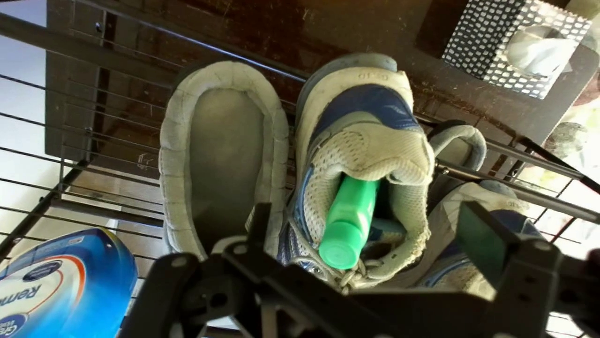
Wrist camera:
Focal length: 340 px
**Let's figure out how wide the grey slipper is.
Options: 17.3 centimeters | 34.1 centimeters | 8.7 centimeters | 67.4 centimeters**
8.7 centimeters

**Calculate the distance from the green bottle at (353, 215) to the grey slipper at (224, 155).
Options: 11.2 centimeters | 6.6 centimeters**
11.2 centimeters

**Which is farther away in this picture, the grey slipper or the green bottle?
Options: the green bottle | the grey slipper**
the grey slipper

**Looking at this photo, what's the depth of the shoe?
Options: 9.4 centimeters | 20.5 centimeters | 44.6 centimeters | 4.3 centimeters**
20.5 centimeters

